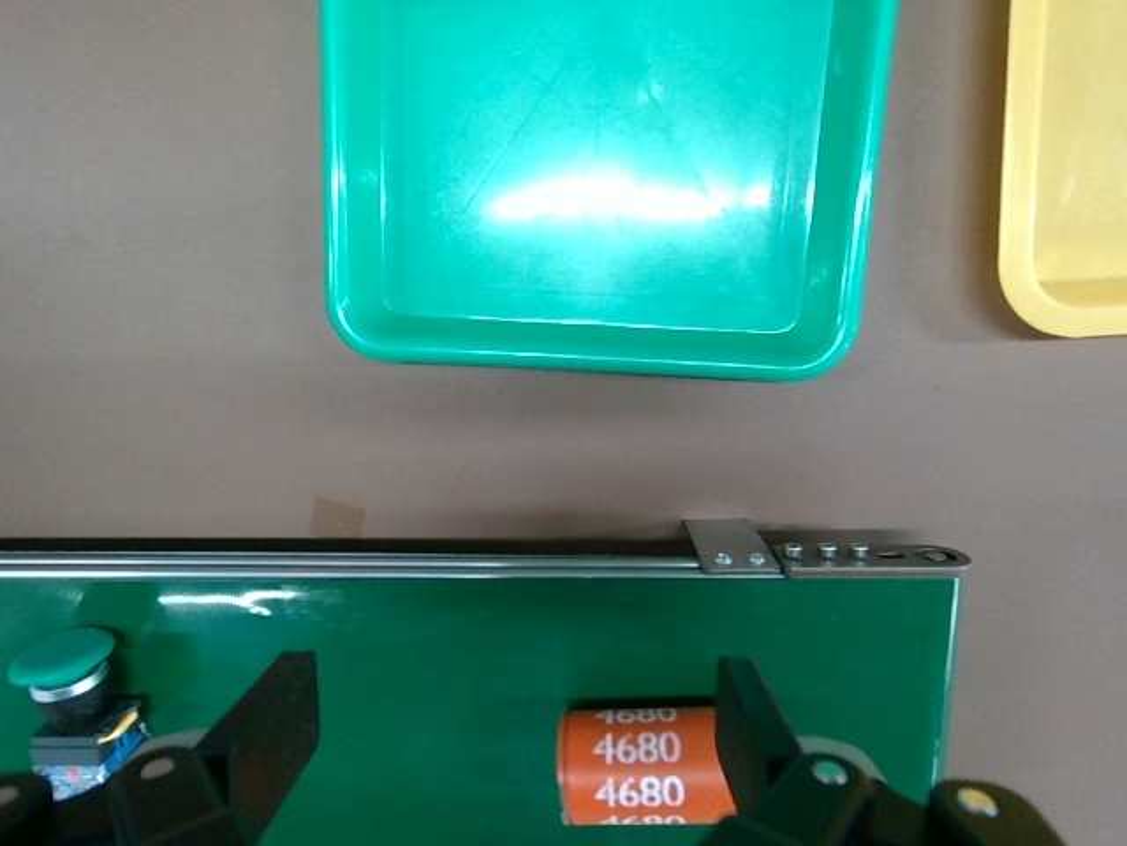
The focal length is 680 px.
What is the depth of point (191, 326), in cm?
36.1
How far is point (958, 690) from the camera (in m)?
0.372
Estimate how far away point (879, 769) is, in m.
0.311
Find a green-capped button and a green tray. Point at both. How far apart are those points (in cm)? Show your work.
Green-capped button: pixel (67, 656), depth: about 31.2 cm
Green tray: pixel (624, 185), depth: about 33.2 cm
Gap across the image: about 34.2 cm
Depth gap = 33.2 - 31.2 = 2.0 cm
Straight-line distance = sqrt(gap across the image^2 + depth gap^2) = sqrt(34.2^2 + 2.0^2) = 34.3 cm
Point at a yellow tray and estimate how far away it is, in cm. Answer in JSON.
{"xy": [1062, 251], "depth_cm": 32.1}
